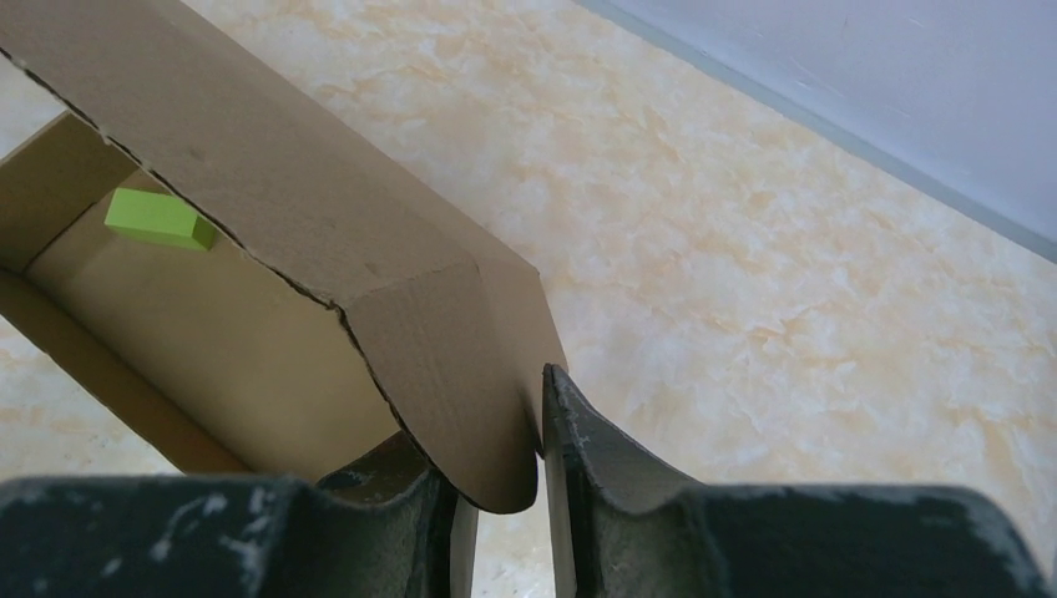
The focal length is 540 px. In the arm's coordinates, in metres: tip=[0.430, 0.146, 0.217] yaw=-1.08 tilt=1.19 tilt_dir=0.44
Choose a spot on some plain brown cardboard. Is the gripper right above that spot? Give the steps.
Plain brown cardboard: at (430, 292)
Spot straight below the gripper: (479, 434)
Error right in the picture ≈ -0.022 m
Error up in the picture ≈ 0.006 m
Picture right, in the arm's axes = (cos(yaw), sin(yaw)) = (cos(-1.08), sin(-1.08)) = (0.471, -0.882)
Picture up, in the arm's axes = (-sin(yaw), cos(yaw)) = (0.882, 0.471)
Move = error right · picture right + error up · picture up = -0.022 · (0.471, -0.882) + 0.006 · (0.882, 0.471) = (-0.005, 0.022) m
Goal = tip + move = (0.430, 0.146) + (-0.005, 0.022) = (0.425, 0.168) m
Distance to move = √((-0.005)² + 0.022²) = 0.023 m
Lined up (within 0.02 m)? 0.023 ≥ 0.02, so no
